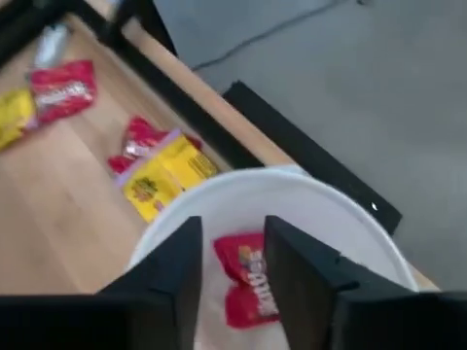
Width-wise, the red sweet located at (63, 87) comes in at 7 cm.
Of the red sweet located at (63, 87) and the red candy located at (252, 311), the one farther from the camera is the red sweet.
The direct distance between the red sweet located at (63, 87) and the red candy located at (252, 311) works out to 31 cm.
